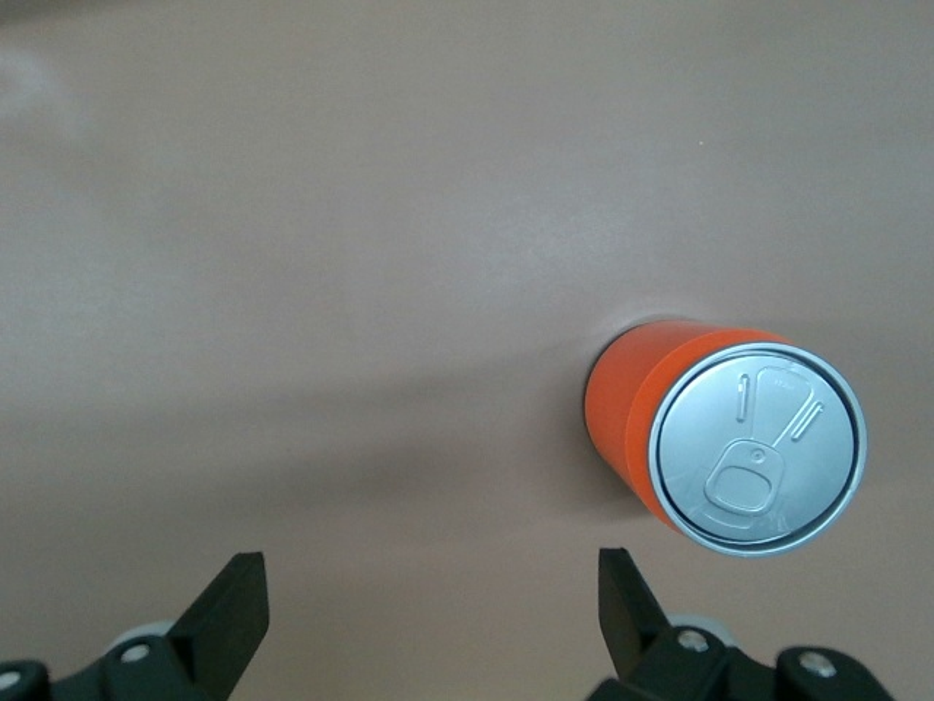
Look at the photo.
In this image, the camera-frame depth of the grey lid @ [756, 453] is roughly 42.1 centimeters.
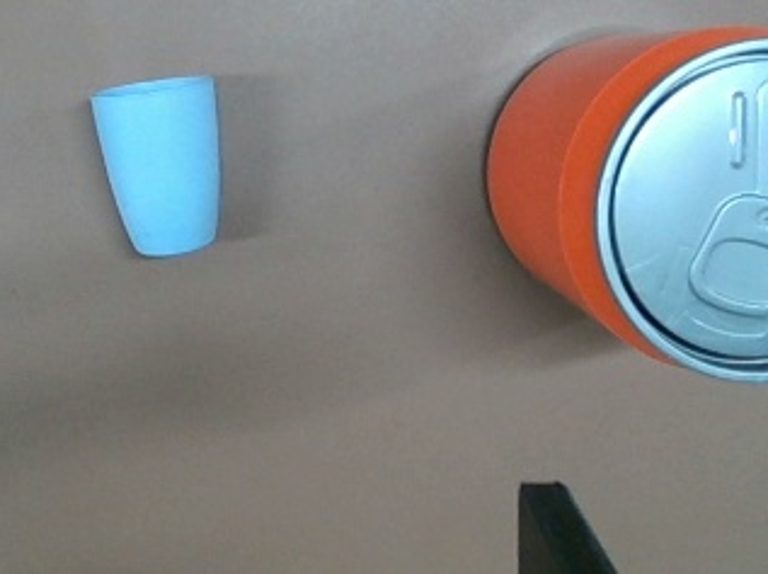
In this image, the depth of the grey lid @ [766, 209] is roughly 44.2 centimeters.
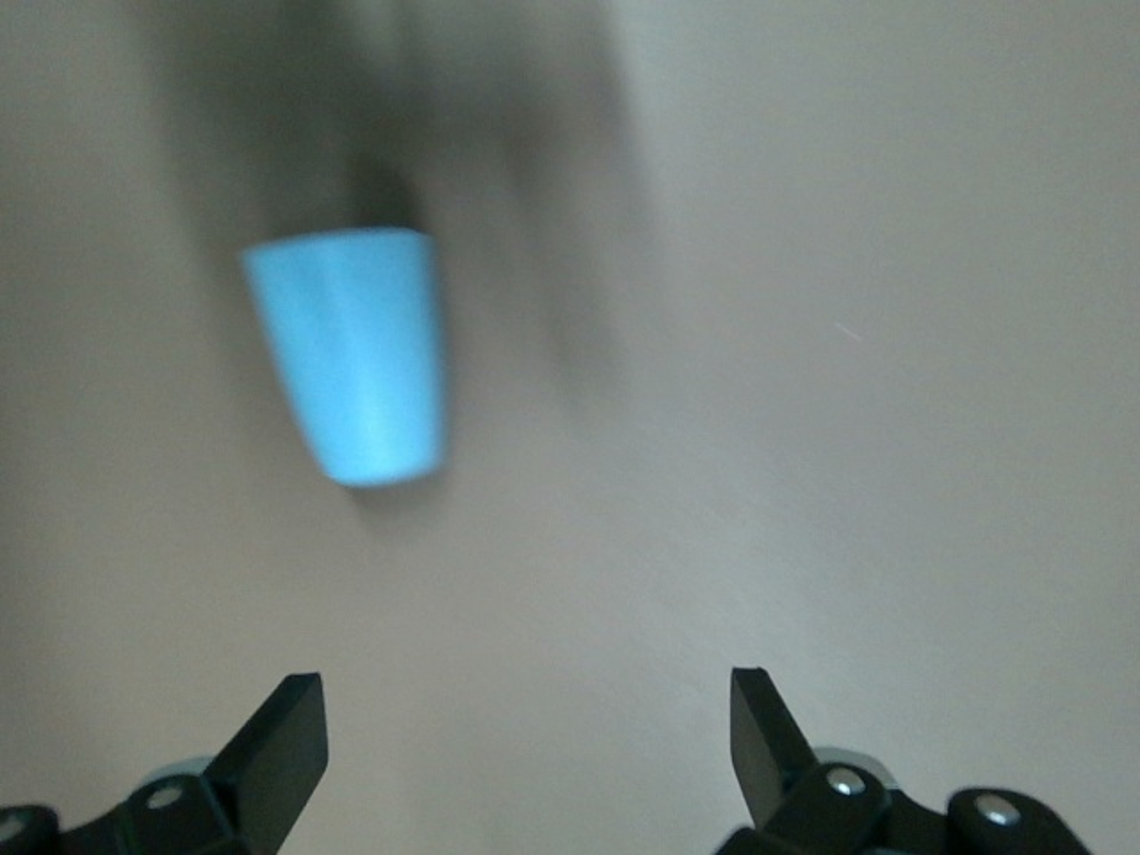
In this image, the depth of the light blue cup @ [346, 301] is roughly 28.7 centimeters.
